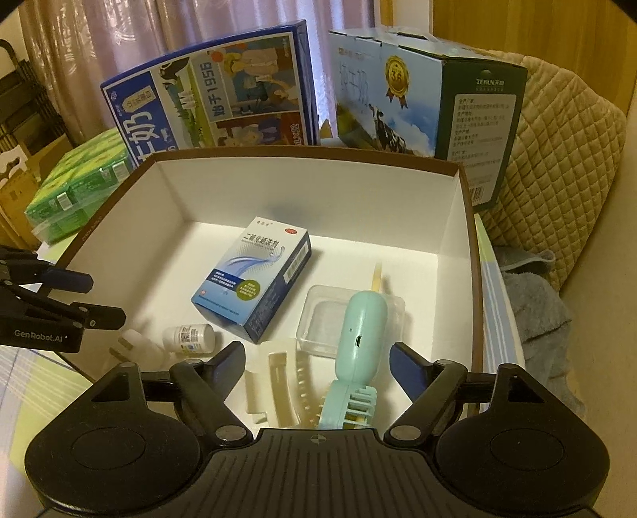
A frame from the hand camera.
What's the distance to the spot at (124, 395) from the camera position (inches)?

The depth is 2.7 inches.

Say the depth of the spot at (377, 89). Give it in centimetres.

Around 29.8 centimetres.

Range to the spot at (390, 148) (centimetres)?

The depth is 33.2 centimetres.

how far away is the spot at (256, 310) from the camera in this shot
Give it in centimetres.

Approximately 25.0 centimetres.

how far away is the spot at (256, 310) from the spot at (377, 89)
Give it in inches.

About 11.1 inches.

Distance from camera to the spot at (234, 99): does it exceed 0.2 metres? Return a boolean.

true

